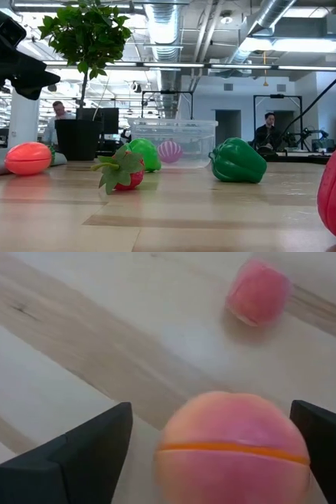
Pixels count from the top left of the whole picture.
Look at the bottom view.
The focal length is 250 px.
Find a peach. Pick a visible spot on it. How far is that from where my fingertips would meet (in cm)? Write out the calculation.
Where the fingertips would meet: pixel (212, 410), depth ≈ 10.9 cm
Peach: pixel (233, 446), depth ≈ 7.2 cm
Ahead = object depth - fingertip depth = 7.2 - 10.9 = -3.7 cm
Right of the fingertips ≈ 0.2 cm
Down from the fingertips ≈ 0.5 cm
Straight-line distance = √(ahead² + right² + down²) = √((-3.7)² + 0.2² + 0.5²) = 3.7 cm
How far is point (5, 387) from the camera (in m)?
0.125
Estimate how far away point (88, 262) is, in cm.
15.0
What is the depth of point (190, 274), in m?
0.146
